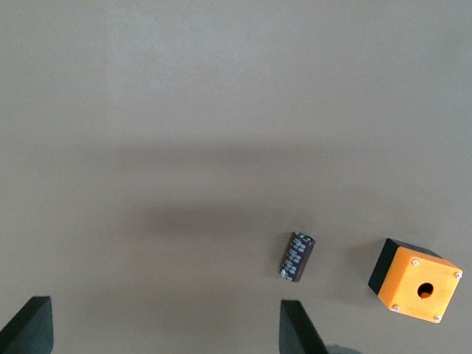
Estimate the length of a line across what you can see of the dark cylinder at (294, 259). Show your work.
Actual size ~ 6.6 cm
Opposite edges: (287, 280), (304, 235)
Size in pixels = sqrt((304 - 287)**2 + (280 - 235)**2) = 48 px
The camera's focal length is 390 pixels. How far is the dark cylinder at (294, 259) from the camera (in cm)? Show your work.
Depth = focal length * actual size / size in pixels = 390 * 6.6 / 48 = 53.6 cm
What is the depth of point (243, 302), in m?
0.559
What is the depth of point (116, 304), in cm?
55.8
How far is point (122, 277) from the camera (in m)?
0.550
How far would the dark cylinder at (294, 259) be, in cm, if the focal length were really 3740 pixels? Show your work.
Depth = focal length * actual size / size in pixels = 3740 * 6.6 / 48 = 514.2 cm
